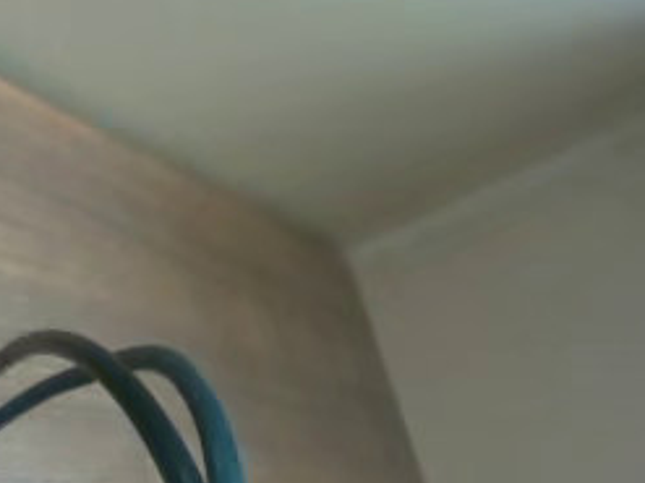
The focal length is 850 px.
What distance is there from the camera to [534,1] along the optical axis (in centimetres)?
80.7

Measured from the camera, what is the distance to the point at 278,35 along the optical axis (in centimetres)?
72.9

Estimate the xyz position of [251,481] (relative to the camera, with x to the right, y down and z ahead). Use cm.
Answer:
(-6.0, 20.2, 70.3)

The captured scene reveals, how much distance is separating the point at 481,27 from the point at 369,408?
44.8 centimetres

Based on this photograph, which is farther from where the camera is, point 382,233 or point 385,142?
point 382,233

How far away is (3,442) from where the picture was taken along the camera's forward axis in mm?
478

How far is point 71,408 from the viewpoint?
54.1cm

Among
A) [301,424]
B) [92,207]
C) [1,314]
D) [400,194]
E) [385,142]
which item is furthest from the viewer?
[400,194]

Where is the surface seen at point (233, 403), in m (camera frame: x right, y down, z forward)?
(-0.078, 0.141, 0.732)

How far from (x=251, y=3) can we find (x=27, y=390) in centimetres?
36.2

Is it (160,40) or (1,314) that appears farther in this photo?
(160,40)

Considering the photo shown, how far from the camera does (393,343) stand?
3.705 ft

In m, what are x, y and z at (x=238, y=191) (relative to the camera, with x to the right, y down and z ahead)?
(-0.094, -0.054, 0.937)

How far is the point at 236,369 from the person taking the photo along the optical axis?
763 millimetres

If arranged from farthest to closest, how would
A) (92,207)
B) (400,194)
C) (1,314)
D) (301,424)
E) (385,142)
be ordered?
(400,194) > (385,142) > (301,424) > (92,207) > (1,314)

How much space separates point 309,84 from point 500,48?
19.8 cm

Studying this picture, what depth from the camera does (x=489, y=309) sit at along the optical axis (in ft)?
3.578

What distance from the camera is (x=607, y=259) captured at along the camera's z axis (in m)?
1.048

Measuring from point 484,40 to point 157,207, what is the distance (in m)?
0.355

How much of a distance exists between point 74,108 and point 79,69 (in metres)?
0.039

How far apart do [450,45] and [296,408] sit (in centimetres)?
38.1

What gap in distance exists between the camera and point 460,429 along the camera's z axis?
1.066 meters

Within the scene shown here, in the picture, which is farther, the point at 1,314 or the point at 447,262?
the point at 447,262
